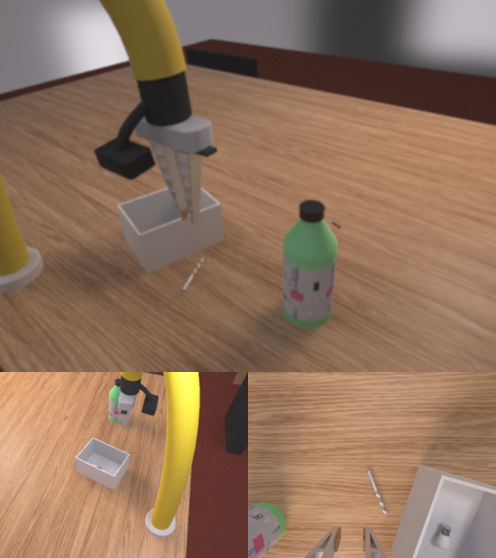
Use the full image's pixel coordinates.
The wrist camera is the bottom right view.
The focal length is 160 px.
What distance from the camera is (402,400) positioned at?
0.699 ft

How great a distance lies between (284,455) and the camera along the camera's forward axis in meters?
0.227

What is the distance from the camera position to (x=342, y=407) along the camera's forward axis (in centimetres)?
21.6

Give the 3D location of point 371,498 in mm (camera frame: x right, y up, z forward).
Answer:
(-1, -50, 233)

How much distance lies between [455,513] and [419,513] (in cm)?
8.9

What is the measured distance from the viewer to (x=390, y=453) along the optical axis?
8.79 inches

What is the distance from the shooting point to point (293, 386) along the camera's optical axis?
0.213 metres

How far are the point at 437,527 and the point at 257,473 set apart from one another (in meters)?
0.282

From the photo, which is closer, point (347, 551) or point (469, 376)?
point (469, 376)

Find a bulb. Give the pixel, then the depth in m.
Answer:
(443, 538), 0.219 m

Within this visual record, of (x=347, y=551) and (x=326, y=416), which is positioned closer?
(x=326, y=416)

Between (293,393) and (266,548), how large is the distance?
212mm

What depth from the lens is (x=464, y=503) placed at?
0.747 feet

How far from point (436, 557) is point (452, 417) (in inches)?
8.23

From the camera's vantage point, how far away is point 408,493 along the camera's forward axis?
0.231 meters

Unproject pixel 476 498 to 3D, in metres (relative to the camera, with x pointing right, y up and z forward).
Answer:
(0.151, -0.049, 0.227)

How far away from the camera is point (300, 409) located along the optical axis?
0.217m

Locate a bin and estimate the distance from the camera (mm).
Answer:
(457, 511), 230 mm
